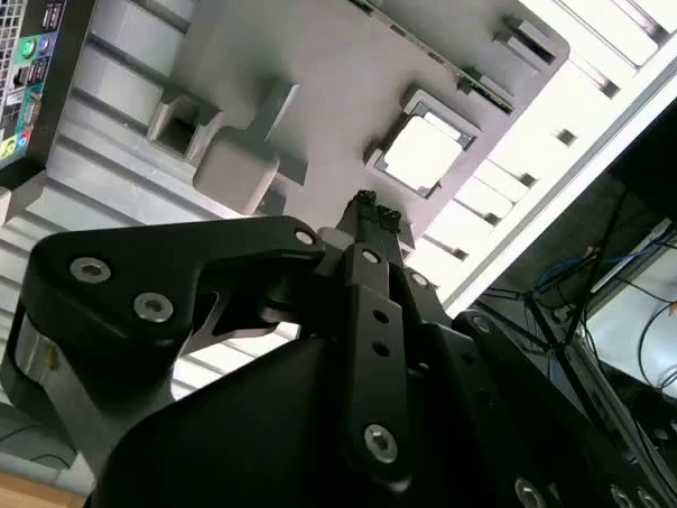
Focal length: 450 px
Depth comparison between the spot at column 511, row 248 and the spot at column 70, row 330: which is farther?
spot at column 511, row 248
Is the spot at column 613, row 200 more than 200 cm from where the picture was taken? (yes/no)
No.
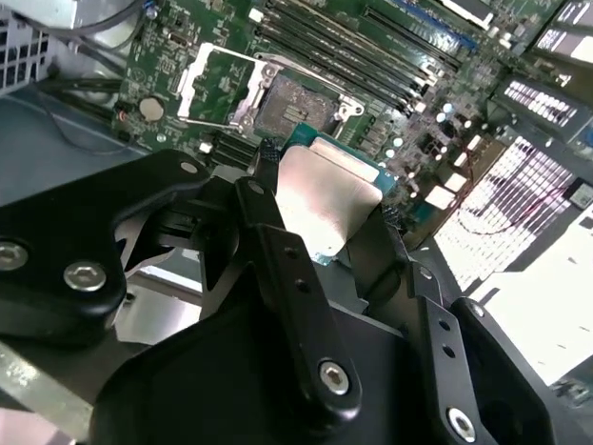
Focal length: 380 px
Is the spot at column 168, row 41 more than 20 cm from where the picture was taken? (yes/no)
Yes.
